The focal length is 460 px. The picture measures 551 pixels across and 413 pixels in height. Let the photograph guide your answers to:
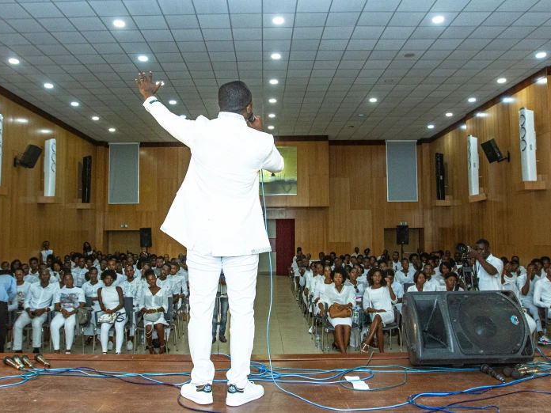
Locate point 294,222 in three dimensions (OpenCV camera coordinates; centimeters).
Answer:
(72, 61, 1726)

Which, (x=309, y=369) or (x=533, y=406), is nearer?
(x=533, y=406)

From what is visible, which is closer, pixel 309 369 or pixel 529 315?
pixel 309 369

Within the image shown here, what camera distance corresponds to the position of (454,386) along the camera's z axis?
2.53m

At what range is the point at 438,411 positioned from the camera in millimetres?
2167

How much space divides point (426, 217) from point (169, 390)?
15.6 meters

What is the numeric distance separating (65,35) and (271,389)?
7592 millimetres

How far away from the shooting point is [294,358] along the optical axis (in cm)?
304

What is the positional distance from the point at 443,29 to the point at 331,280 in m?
4.68

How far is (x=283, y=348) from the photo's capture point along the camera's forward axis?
6321 mm

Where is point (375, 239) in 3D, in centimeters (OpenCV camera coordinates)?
(366, 120, 1689)

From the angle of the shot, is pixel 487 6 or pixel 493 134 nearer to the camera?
pixel 487 6

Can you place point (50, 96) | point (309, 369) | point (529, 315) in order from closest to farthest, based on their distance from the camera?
point (309, 369), point (529, 315), point (50, 96)

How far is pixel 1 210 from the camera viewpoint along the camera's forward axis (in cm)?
1053

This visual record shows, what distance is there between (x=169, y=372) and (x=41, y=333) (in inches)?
171

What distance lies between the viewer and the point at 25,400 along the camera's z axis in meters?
2.23

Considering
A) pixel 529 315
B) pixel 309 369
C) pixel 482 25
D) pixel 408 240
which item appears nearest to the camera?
pixel 309 369

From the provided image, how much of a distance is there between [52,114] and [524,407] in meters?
13.6

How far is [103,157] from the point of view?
16.7 meters

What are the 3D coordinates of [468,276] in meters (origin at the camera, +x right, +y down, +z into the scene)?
(2.05, 0.75, 4.94)

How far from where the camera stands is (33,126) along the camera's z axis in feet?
39.8

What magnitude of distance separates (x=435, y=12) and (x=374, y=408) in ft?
22.2

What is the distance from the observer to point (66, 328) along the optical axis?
603cm
